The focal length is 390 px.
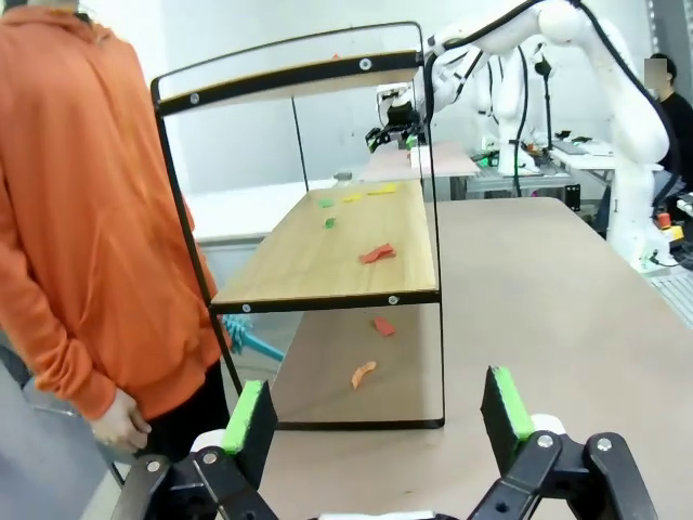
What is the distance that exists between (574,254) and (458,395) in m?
0.446

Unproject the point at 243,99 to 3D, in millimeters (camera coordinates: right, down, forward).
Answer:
(-78, -125, 269)

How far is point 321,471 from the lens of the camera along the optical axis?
1.106 ft

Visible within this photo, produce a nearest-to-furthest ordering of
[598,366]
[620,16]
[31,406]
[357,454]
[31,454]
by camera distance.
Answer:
1. [357,454]
2. [598,366]
3. [31,454]
4. [31,406]
5. [620,16]

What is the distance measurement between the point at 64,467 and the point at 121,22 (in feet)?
6.870

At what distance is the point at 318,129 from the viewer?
3.412 metres

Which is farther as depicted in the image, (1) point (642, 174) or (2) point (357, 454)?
(1) point (642, 174)

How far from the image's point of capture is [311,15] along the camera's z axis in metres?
2.965

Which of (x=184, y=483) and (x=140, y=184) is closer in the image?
(x=184, y=483)

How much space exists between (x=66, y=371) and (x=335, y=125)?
10.782 ft

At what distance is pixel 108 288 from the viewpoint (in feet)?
1.606

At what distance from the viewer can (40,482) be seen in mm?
1246

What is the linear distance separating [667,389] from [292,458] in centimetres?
42.9

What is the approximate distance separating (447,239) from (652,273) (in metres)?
0.564

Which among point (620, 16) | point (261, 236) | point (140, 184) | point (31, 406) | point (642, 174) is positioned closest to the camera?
point (140, 184)

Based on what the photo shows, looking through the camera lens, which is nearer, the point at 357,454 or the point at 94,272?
the point at 357,454

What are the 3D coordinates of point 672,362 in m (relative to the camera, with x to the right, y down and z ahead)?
(0.413, 0.122, 0.363)

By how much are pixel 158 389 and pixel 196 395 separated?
0.110 m

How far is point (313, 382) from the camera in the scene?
1.510 feet

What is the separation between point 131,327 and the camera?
516 millimetres

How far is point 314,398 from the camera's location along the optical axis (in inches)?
17.14

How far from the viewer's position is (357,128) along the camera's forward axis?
3.377m

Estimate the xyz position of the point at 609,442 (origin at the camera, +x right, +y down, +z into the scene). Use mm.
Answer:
(71, 48, 82)
